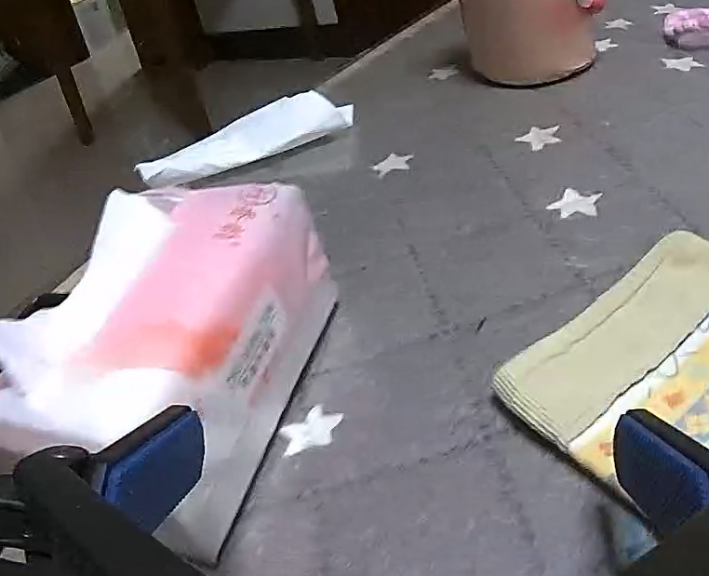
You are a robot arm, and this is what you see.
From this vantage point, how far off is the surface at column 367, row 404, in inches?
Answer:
It's roughly 8.9 in from the lens.
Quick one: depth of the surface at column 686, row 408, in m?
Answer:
Depth: 0.183 m.
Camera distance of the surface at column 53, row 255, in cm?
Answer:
About 200.5 cm.
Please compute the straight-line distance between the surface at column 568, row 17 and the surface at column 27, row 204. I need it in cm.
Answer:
I'd say 247.4 cm.
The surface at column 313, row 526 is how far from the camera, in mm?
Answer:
About 192 mm.
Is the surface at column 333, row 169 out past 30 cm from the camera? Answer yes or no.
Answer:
yes
